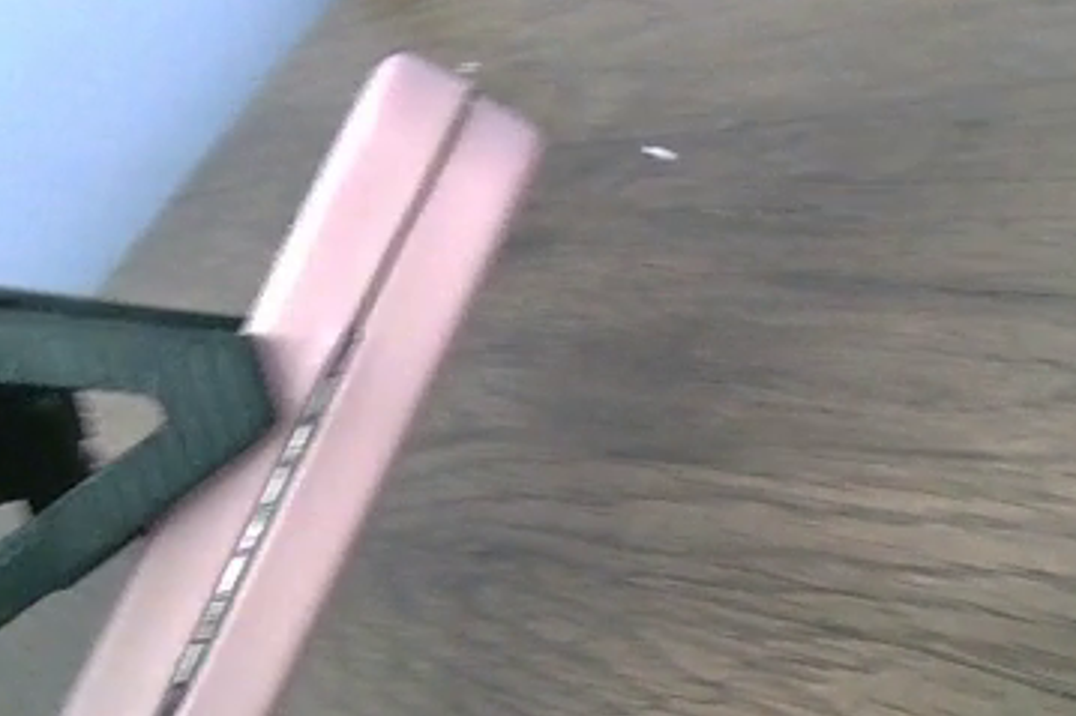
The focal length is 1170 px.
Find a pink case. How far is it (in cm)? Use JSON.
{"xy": [373, 280], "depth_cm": 18.0}
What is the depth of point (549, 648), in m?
0.30
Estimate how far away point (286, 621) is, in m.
0.18
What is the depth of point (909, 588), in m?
0.26
